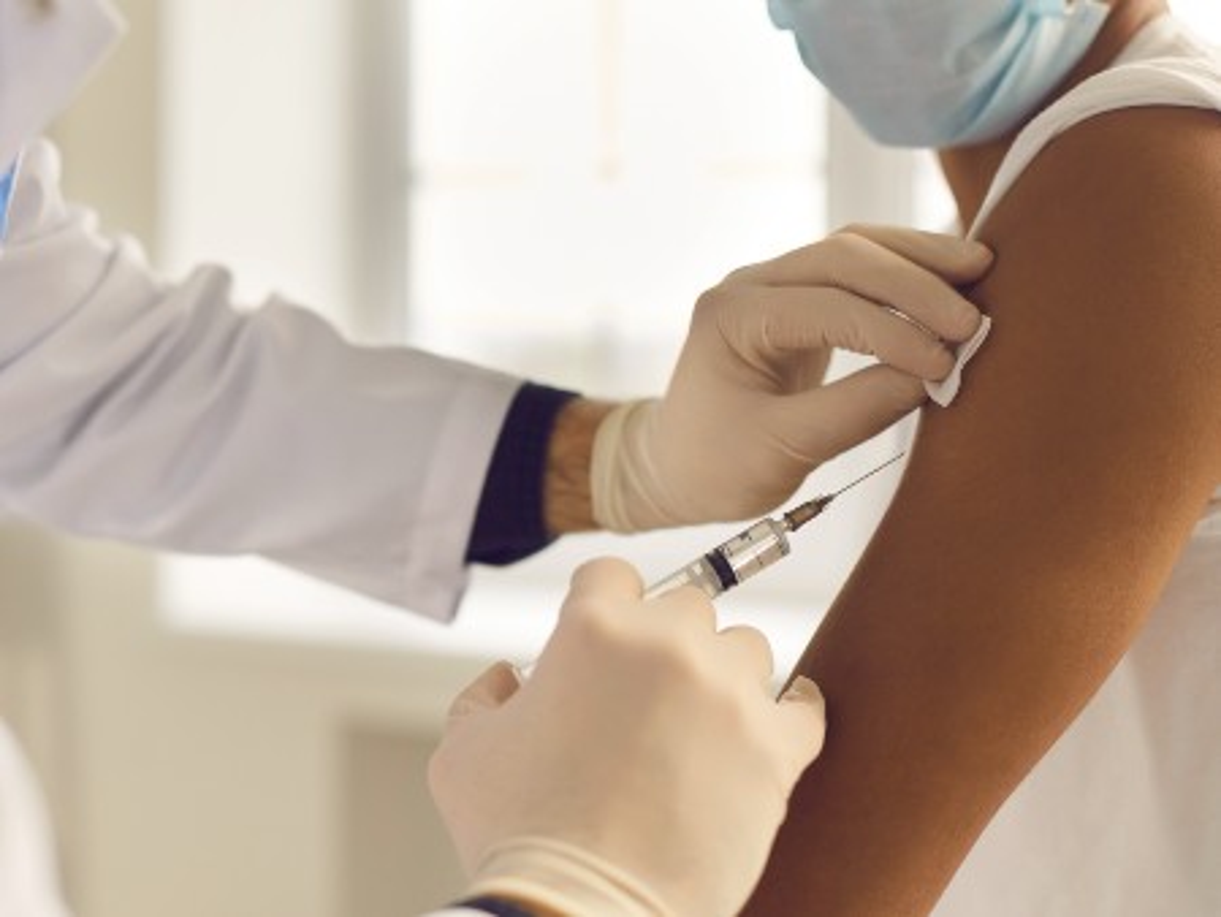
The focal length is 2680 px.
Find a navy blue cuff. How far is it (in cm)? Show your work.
Location: (516, 481)
Edges: (495, 565), (541, 386)
Size in pixels = sqrt((541 - 495)^2 + (565 - 386)^2) = 185 px
Physical size ≈ 7.4 cm
Depth = focal length * physical size / size in pixels = 2680 * 7.4 / 185 = 107.2 cm
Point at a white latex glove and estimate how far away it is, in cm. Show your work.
Location: (780, 373)
Edges: (595, 516), (975, 242)
Size in pixels = sqrt((975 - 595)^2 + (516 - 242)^2) = 468 px
Physical size ≈ 16.4 cm
Depth = focal length * physical size / size in pixels = 2680 * 16.4 / 468 = 93.9 cm
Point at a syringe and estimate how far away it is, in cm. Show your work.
Location: (742, 552)
Edges: (519, 679), (902, 457)
Size in pixels = sqrt((902 - 519)^2 + (679 - 457)^2) = 443 px
Physical size ≈ 13.5 cm
Depth = focal length * physical size / size in pixels = 2680 * 13.5 / 443 = 81.7 cm
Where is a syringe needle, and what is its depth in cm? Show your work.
Location: (826, 500)
Edges: (785, 524), (904, 454)
Size in pixels = sqrt((904 - 785)^2 + (524 - 454)^2) = 138 px
Physical size ≈ 4.3 cm
Depth = focal length * physical size / size in pixels = 2680 * 4.3 / 138 = 83.5 cm
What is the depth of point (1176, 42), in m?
0.87
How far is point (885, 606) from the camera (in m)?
0.79
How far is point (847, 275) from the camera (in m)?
0.88
